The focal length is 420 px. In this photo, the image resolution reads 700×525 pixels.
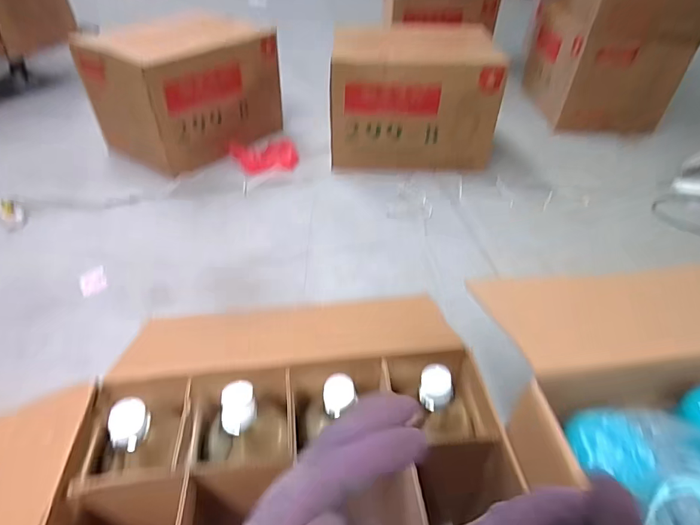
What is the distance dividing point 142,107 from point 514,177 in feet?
4.88

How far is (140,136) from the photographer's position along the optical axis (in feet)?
5.24

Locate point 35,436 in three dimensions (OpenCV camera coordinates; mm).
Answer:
(-436, 242, 577)

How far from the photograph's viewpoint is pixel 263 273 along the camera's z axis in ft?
4.50

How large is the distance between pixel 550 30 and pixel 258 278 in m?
2.02

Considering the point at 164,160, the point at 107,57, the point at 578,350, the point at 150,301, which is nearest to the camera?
the point at 578,350

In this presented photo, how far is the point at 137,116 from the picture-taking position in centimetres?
154.8

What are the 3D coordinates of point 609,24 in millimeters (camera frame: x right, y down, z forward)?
(1137, -1041, 1822)

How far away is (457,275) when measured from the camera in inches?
49.78

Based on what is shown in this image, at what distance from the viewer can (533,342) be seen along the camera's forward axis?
105.2cm

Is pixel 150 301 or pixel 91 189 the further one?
pixel 91 189

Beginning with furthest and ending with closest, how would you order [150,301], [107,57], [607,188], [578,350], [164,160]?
[607,188] > [164,160] > [107,57] > [150,301] > [578,350]

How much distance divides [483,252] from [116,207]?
128.0cm

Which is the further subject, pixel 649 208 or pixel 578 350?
pixel 649 208

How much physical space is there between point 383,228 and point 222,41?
951 millimetres

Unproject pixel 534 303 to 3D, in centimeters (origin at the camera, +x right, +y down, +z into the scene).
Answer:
(46.7, 10.4, 105.4)

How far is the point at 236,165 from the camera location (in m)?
1.74

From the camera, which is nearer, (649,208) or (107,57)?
(107,57)

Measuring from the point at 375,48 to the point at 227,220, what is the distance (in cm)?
86.2

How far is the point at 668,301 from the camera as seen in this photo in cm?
77.5

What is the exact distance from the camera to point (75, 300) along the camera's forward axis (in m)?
1.20

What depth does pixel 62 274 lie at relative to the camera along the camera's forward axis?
1.25 m

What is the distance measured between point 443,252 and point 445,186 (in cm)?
40.2
